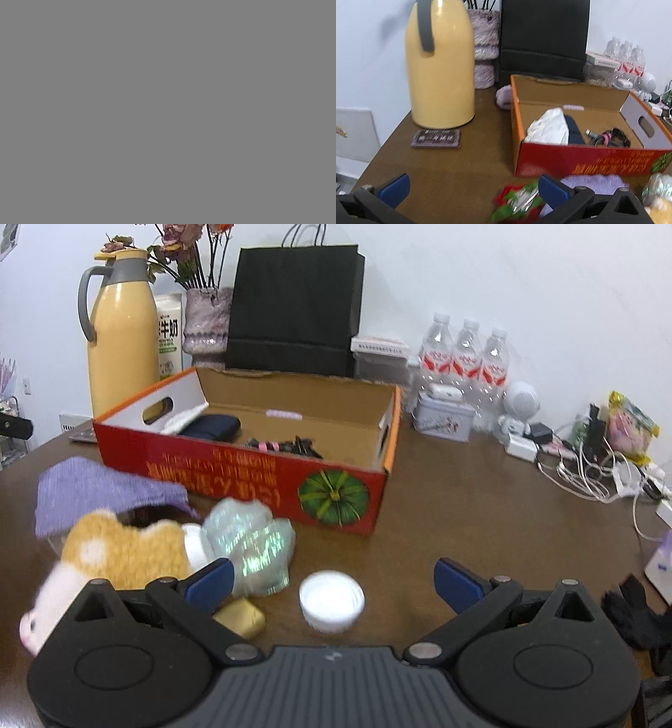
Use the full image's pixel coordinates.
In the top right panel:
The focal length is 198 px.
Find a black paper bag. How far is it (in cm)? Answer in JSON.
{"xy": [545, 29], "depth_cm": 47.5}
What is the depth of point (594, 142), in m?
0.318
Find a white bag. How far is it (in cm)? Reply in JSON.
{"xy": [550, 126], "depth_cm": 31.8}
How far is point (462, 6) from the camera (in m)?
0.315
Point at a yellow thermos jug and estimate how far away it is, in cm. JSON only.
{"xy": [442, 56], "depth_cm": 31.6}
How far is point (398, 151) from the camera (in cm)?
32.9
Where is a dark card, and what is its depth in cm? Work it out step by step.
Location: (436, 139)
Edge pixels: (413, 138), (460, 139)
Size in the image = √((460 - 413)² + (139 - 138)²) = 47 px
Real size ≈ 8.9 cm
Depth = focal length × real size / size in the image = 198 × 8.9 / 47 = 37.5 cm
